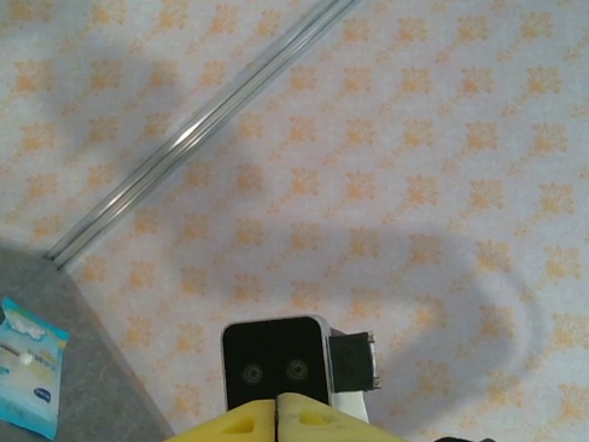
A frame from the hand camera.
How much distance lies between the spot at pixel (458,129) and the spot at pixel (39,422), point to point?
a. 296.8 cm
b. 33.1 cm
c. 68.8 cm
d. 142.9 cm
c. 68.8 cm
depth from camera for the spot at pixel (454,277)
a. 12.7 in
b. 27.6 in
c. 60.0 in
b. 27.6 in
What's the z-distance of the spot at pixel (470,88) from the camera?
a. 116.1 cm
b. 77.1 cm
b. 77.1 cm
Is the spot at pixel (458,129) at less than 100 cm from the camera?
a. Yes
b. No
a. Yes
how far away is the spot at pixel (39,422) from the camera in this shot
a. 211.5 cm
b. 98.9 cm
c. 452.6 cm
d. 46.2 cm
d. 46.2 cm
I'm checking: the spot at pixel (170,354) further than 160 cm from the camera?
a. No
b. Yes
a. No
